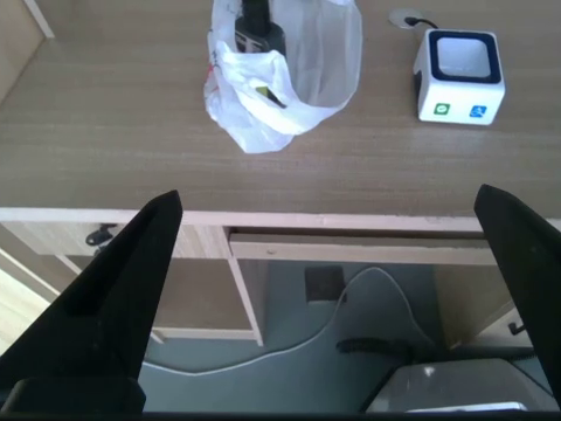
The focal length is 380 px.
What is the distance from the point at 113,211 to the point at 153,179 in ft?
0.18

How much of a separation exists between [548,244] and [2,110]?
2.076ft

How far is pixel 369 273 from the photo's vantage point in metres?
1.12

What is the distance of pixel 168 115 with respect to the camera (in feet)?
1.69

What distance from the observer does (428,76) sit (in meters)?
0.47

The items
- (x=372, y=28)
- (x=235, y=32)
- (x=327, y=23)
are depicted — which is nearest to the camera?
(x=235, y=32)

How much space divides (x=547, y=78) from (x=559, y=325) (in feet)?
1.98

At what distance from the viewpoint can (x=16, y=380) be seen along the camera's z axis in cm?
6.9

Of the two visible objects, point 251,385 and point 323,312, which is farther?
point 323,312

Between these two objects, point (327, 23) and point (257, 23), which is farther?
point (327, 23)

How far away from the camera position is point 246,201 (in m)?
0.43

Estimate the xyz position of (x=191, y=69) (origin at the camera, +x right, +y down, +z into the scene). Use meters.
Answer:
(-0.130, -0.206, 0.570)

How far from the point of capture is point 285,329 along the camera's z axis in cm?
103.6

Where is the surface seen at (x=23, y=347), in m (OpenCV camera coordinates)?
(-0.049, 0.026, 0.074)

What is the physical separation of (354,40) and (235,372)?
821 millimetres

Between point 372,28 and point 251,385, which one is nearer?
point 372,28

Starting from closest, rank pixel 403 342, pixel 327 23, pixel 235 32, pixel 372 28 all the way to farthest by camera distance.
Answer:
pixel 235 32 → pixel 327 23 → pixel 372 28 → pixel 403 342

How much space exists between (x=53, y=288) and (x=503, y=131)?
72.6 cm

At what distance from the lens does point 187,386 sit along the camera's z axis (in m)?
0.97

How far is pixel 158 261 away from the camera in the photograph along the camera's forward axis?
0.11 meters

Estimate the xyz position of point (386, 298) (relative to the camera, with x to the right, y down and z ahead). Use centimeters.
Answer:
(29.7, 24.9, 107.0)

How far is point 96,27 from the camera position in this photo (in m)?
0.64

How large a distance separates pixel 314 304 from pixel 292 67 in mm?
702
